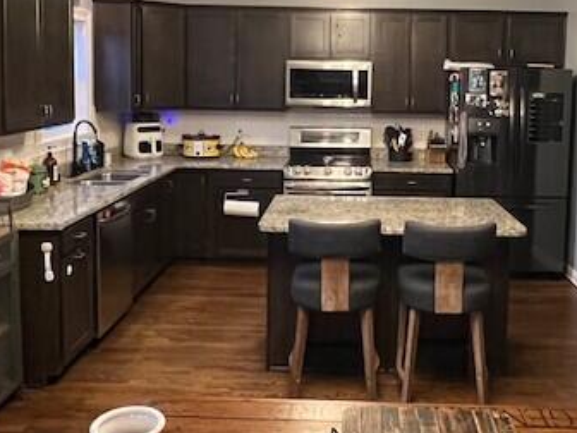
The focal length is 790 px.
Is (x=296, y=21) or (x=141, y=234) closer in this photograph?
(x=141, y=234)

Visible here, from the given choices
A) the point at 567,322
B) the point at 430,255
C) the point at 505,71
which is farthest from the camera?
the point at 505,71

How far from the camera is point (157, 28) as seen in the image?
6.88m

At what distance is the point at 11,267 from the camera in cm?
398

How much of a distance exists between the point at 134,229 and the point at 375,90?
2.61m

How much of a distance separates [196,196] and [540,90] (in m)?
3.00

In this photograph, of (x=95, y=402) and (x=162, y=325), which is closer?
(x=95, y=402)

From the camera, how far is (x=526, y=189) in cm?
632

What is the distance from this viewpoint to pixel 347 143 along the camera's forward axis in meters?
7.07

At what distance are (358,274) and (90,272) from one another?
1.61m

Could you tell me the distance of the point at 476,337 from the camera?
12.7 ft

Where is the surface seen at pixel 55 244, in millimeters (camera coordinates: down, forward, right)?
(138, 4114, -1163)

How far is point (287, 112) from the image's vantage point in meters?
7.31

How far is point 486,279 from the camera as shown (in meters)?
3.94

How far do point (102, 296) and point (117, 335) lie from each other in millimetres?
390

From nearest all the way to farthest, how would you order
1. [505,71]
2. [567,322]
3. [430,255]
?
[430,255] → [567,322] → [505,71]

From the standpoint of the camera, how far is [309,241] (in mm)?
3815

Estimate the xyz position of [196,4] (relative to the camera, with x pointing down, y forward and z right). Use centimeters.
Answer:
(-190, 707, -82)

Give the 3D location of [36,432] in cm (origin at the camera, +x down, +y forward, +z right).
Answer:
(97, 375, -113)

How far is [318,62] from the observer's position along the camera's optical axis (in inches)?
271

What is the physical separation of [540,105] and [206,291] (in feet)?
9.91

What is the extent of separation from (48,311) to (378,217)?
1.76m

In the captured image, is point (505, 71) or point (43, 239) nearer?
point (43, 239)
